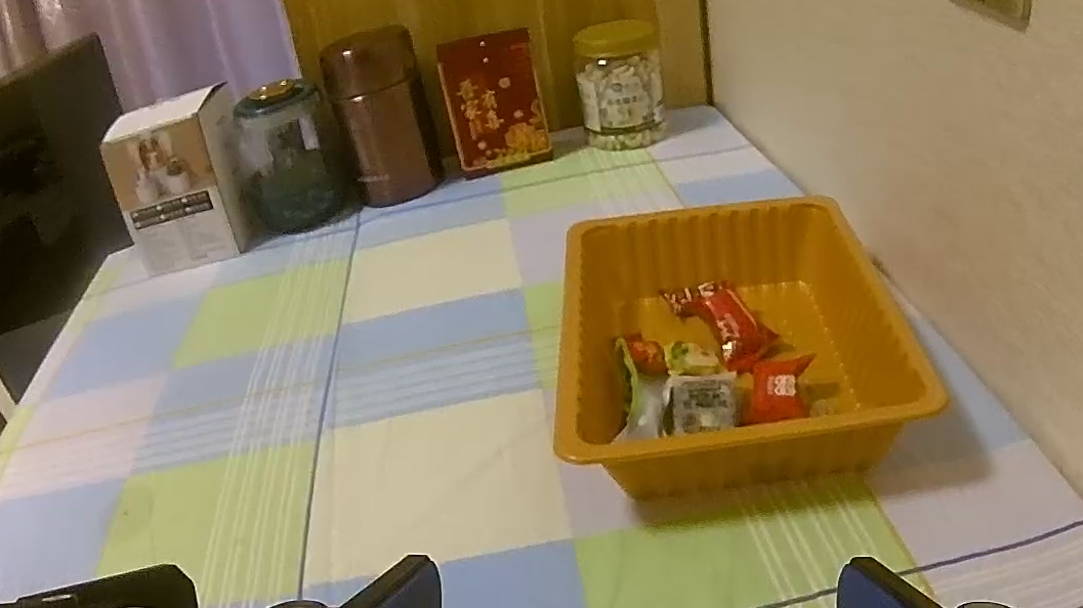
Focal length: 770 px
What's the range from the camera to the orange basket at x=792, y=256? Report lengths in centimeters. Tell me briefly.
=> The camera is separated from the orange basket at x=792, y=256 by 61.9 cm.
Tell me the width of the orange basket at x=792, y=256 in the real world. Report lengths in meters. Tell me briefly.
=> The orange basket at x=792, y=256 has a width of 0.219 m.
